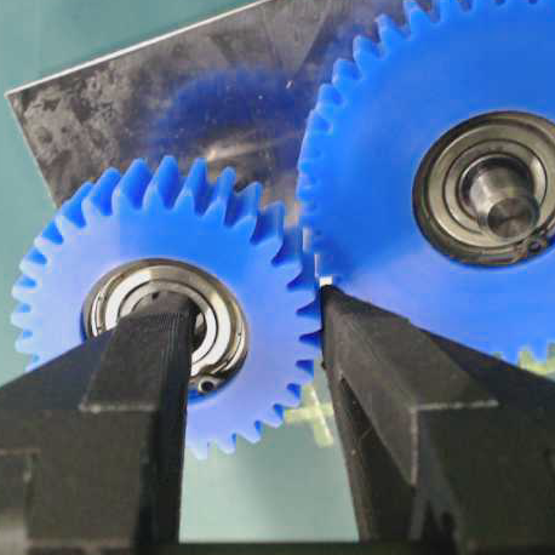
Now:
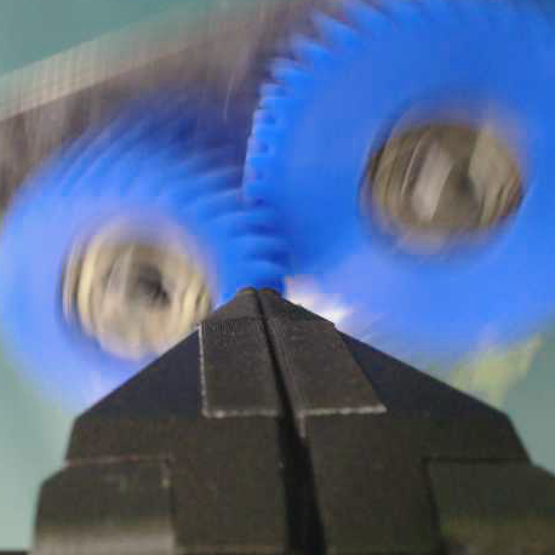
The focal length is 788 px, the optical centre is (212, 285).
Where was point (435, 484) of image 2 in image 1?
on the gripper
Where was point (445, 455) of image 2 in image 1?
on the gripper
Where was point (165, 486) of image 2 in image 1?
on the gripper
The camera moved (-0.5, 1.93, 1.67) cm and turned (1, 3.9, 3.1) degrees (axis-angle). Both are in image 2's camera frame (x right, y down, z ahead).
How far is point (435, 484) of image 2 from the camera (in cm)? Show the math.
Same point in image 1: it moves with the camera, so can't triangulate
Estimated depth ~ 8.3 cm
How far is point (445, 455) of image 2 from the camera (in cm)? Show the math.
Same point in image 1: it moves with the camera, so can't triangulate
Estimated depth ~ 8.7 cm
